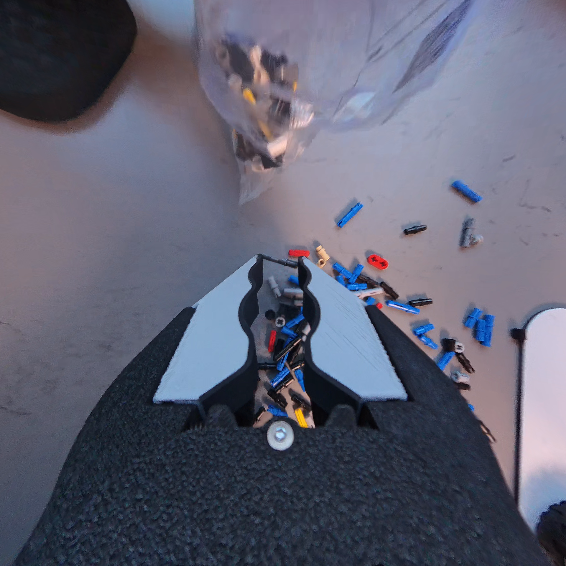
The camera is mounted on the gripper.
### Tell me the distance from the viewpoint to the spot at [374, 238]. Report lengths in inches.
7.3 inches.

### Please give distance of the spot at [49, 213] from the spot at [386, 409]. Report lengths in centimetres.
24.5 centimetres.

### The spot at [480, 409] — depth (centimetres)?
17.6 centimetres.

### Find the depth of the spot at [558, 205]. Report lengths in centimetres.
19.3 centimetres.

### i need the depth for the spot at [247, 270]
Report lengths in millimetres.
118 millimetres.

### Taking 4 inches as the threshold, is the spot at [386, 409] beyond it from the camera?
No.

